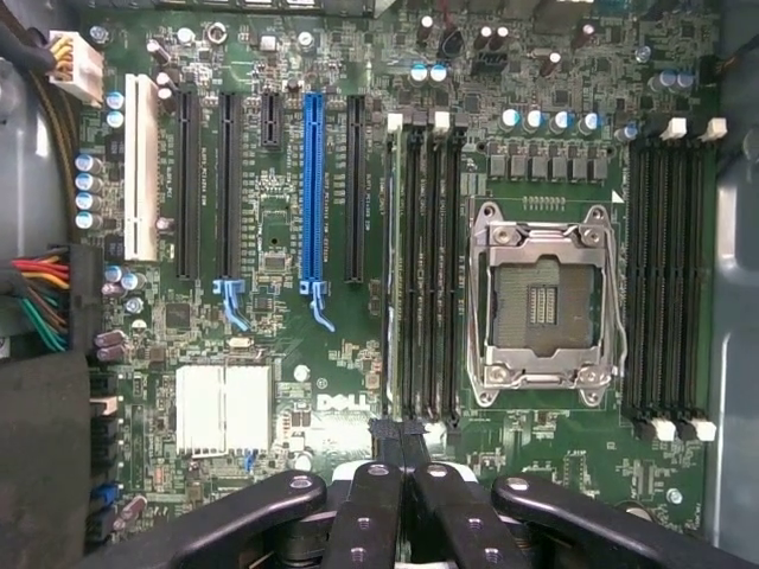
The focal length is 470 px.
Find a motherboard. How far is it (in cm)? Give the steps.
Pixel: (433, 216)
Endpoints: (106, 271), (712, 264)
Apparent span = sqrt((712 - 106)^2 + (271 - 264)^2) = 606 px
Real span: about 30.4 cm
Depth = focal length * real span / apparent span = 470 * 30.4 / 606 = 23.6 cm
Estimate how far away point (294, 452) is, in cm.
23.5
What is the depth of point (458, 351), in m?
0.23
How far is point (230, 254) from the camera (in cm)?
22.5
